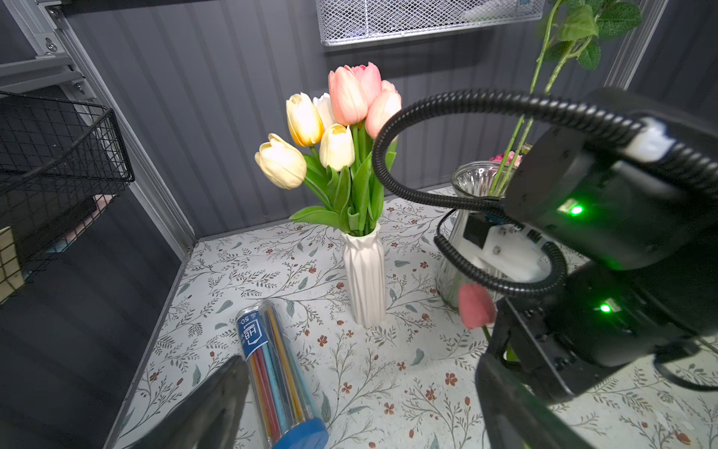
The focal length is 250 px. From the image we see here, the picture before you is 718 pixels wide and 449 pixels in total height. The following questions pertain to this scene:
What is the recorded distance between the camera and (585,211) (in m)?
0.112

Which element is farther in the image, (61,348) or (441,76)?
(441,76)

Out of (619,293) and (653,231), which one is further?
(619,293)

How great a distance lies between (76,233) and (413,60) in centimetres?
59.7

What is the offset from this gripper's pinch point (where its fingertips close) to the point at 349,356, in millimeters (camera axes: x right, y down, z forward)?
(-15, 139, 291)

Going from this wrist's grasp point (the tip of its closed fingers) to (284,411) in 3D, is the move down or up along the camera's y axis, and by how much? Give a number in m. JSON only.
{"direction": "down", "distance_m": 0.151}

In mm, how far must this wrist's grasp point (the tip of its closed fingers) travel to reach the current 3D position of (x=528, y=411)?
54

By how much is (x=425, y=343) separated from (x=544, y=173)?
329mm

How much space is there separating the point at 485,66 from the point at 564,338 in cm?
61.0

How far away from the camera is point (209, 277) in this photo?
1.760 feet

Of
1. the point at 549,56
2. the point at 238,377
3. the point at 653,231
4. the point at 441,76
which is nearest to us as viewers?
the point at 238,377

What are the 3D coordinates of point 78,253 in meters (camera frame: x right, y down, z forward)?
(-0.438, 0.043, 0.392)

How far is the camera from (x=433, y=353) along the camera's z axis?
37.7 centimetres

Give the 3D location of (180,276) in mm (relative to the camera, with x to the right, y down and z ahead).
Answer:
(-389, 106, 547)

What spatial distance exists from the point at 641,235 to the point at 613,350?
0.076 meters

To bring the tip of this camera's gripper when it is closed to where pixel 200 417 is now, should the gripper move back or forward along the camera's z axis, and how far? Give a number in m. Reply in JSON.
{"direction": "back", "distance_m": 0.027}

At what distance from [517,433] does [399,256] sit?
18.21 inches

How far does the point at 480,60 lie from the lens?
0.573m

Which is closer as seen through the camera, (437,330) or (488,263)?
(488,263)

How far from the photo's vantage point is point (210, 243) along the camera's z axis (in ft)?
2.033

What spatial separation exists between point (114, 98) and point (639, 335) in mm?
736

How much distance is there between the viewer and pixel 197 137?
1.722 feet

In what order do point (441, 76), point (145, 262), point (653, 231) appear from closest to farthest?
1. point (653, 231)
2. point (145, 262)
3. point (441, 76)

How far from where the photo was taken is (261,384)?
0.314 m

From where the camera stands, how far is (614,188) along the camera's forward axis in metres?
0.108

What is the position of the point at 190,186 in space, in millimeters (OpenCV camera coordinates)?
(-388, -81, 579)

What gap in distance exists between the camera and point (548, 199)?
11.5 cm
